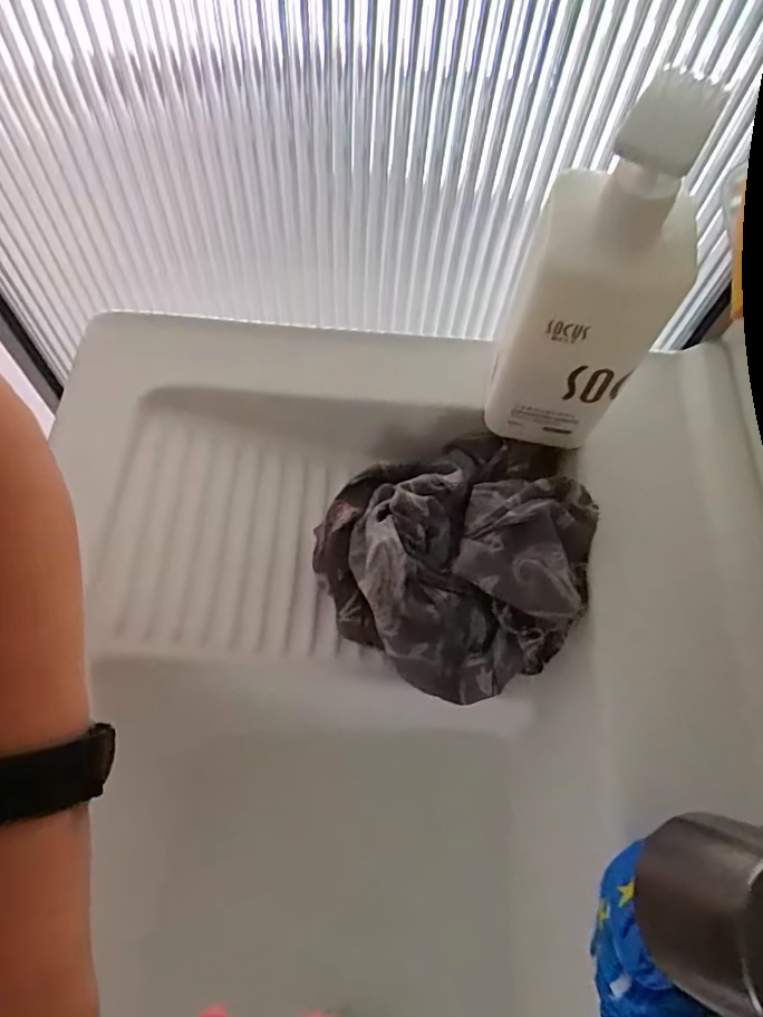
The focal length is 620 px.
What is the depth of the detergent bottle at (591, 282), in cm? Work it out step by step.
Edges: (677, 68), (546, 446)
Real span ≈ 22.9 cm
Span in the image = √((677 − 546)² + (446 − 68)²) = 400 px
Distance from the camera = focal length × real span / span in the image = 620 × 22.9 / 400 = 35.5 cm
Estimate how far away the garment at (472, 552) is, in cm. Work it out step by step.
Edges: (313, 563), (589, 563)
Real span ≈ 19.2 cm
Span in the image = 589 − 313 = 276 px
Distance from the camera = focal length × real span / span in the image = 620 × 19.2 / 276 = 43.1 cm
